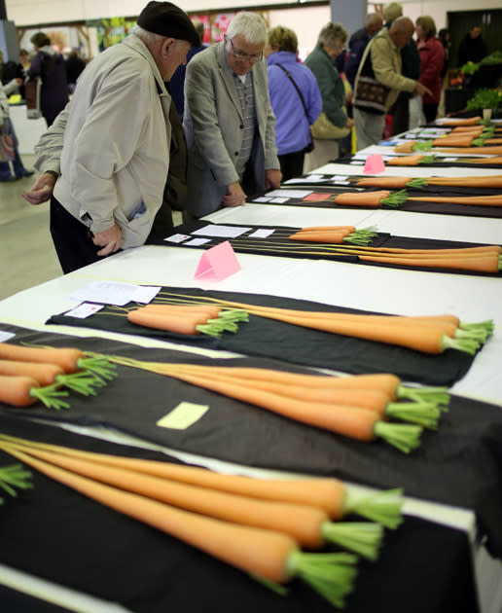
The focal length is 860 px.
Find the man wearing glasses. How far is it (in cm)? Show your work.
Location: (230, 121)
Edges: (220, 206), (241, 12)
Span in pixels = √((241 - 220)² + (206 - 12)²) = 195 px
Actual span ≈ 81.9 cm
Depth = focal length × actual span / span in pixels = 860 × 81.9 / 195 = 361.2 cm
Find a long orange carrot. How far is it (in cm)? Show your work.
Location: (201, 498)
Edges: (12, 443), (321, 530)
Span in pixels = √((321 - 12)² + (530 - 443)²) = 321 px
Actual span ≈ 63.9 cm
Depth = focal length × actual span / span in pixels = 860 × 63.9 / 321 = 171.2 cm
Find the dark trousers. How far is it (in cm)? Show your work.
Location: (71, 239)
Edges: (52, 197), (84, 266)
Span in pixels = √((84 - 52)² + (266 - 197)²) = 76 px
Actual span ≈ 27.3 cm
Depth = focal length × actual span / span in pixels = 860 × 27.3 / 76 = 308.9 cm
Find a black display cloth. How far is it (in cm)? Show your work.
Location: (292, 342)
Edges: (51, 318), (467, 369)
Span in pixels = √((467 - 51)² + (369 - 318)²) = 419 px
Actual span ≈ 107.3 cm
Depth = focal length × actual span / span in pixels = 860 × 107.3 / 419 = 220.2 cm
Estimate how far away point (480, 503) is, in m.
1.737
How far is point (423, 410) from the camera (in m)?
1.859
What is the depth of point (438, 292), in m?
2.511
